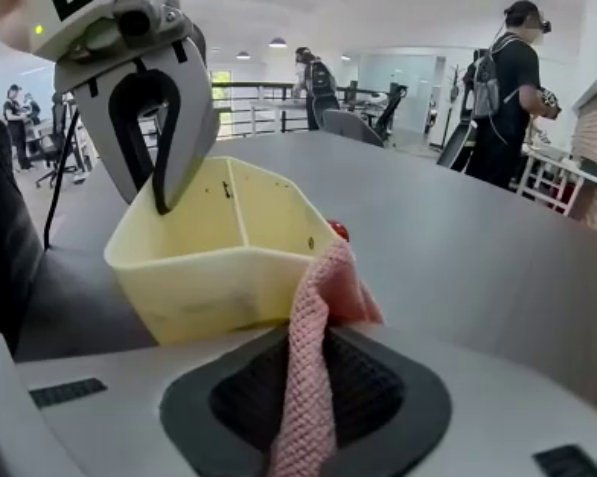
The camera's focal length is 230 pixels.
Input: Does this frame include the box?
Output: Yep.
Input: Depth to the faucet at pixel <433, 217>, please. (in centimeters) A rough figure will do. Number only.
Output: Not in the image.
Input: What distance separates the spot at pixel <325, 214> from the camera, in centimeters? A rough figure will do. Number only.
Output: 31
